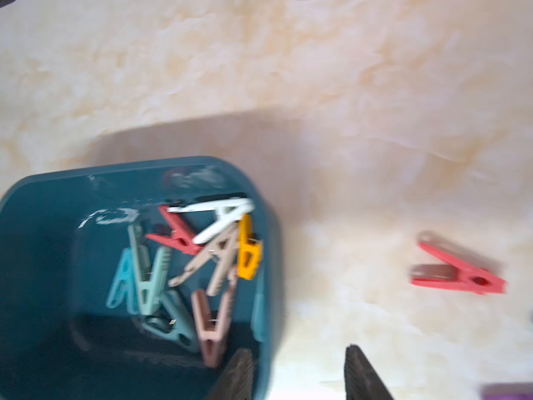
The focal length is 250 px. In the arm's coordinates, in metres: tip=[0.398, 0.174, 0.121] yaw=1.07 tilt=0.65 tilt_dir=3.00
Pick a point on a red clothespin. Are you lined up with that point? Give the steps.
Red clothespin: pixel (179, 241)
Spot straight below the gripper: (336, 310)
Gap right in the image ≈ -0.135 m
Gap up in the image ≈ 0.051 m
Image right, in the arm's axes = (cos(yaw), sin(yaw)) = (cos(1.07), sin(1.07)) = (0.480, 0.877)
Image up, in the arm's axes = (-sin(yaw), cos(yaw)) = (-0.877, 0.480)
Move = gap right × image right + gap up × image up = -0.135 × (0.480, 0.877) + 0.051 × (-0.877, 0.480) = (-0.110, -0.094) m
New position = tip + move = (0.398, 0.174) + (-0.110, -0.094) = (0.288, 0.080) m
Length of the move = √((-0.110)² + (-0.094)²) = 0.145 m
Lined up (within 0.02 m)? 0.145 ≥ 0.02, so no
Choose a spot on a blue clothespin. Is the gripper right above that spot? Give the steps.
Blue clothespin: pixel (122, 291)
Spot straight below the gripper: (336, 310)
Gap right in the image ≈ -0.203 m
Gap up in the image ≈ 0.008 m
Image right, in the arm's axes = (cos(yaw), sin(yaw)) = (cos(1.07), sin(1.07)) = (0.480, 0.877)
Image up, in the arm's axes = (-sin(yaw), cos(yaw)) = (-0.877, 0.480)
Move = gap right × image right + gap up × image up = -0.203 × (0.480, 0.877) + 0.008 × (-0.877, 0.480) = (-0.104, -0.174) m
New position = tip + move = (0.398, 0.174) + (-0.104, -0.174) = (0.294, 0.000) m
Length of the move = √((-0.104)² + (-0.174)²) = 0.203 m
Lined up (within 0.02 m)? 0.203 ≥ 0.02, so no
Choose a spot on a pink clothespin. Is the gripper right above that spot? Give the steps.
Pink clothespin: pixel (212, 329)
Spot straight below the gripper: (336, 310)
Gap right in the image ≈ -0.101 m
Gap up in the image ≈ -0.016 m
Image right, in the arm's axes = (cos(yaw), sin(yaw)) = (cos(1.07), sin(1.07)) = (0.480, 0.877)
Image up, in the arm's axes = (-sin(yaw), cos(yaw)) = (-0.877, 0.480)
Move = gap right × image right + gap up × image up = -0.101 × (0.480, 0.877) + (-0.016) × (-0.877, 0.480) = (-0.034, -0.096) m
New position = tip + move = (0.398, 0.174) + (-0.034, -0.096) = (0.364, 0.078) m
Length of the move = √((-0.034)² + (-0.096)²) = 0.102 m
Lined up (within 0.02 m)? 0.102 ≥ 0.02, so no
